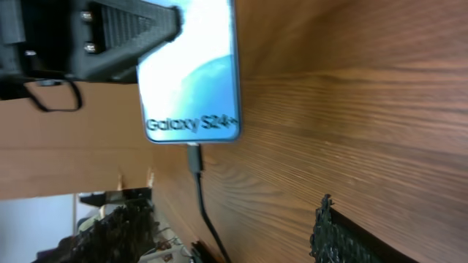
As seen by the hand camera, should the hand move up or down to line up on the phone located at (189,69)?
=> up
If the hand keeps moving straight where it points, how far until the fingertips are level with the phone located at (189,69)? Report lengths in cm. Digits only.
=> 9.3
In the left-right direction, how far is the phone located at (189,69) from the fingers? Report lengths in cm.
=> left: 3.0
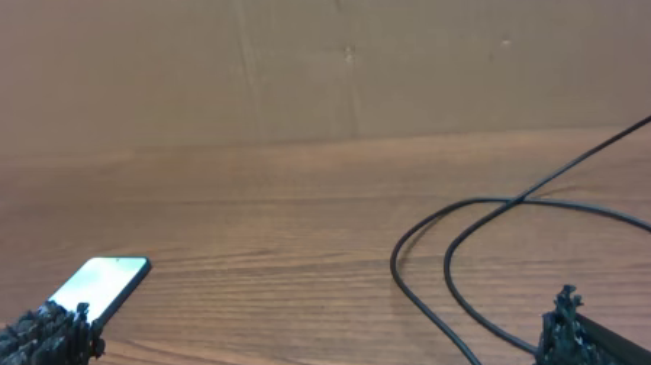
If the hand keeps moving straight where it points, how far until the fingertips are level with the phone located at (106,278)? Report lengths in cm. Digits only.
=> 28.2
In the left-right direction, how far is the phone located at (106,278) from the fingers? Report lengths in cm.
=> left: 20.1
